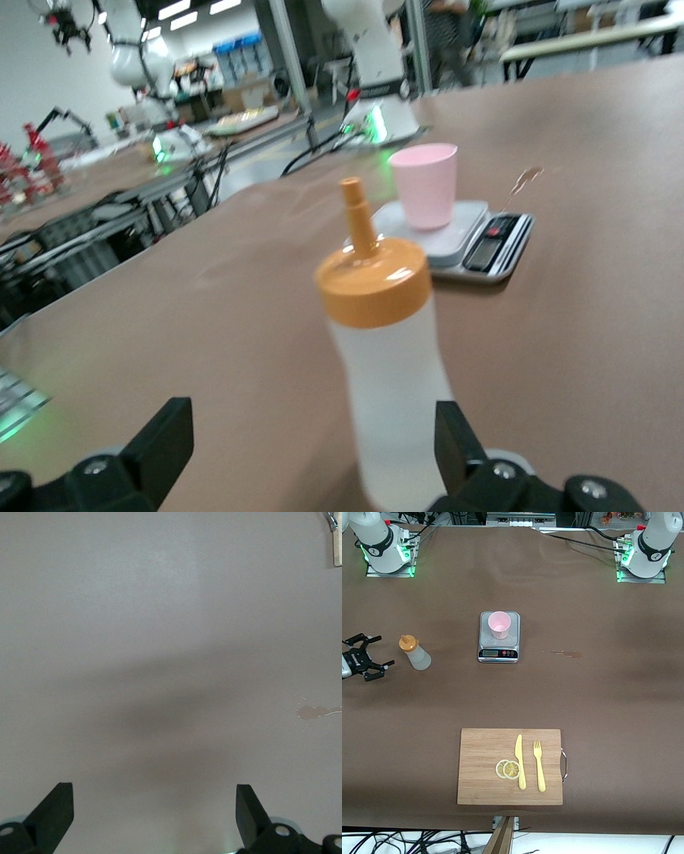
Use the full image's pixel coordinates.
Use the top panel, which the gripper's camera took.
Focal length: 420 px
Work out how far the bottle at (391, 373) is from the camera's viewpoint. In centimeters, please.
19.2cm.
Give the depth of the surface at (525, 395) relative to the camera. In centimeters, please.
30.0cm.
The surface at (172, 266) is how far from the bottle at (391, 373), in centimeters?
55.4cm.
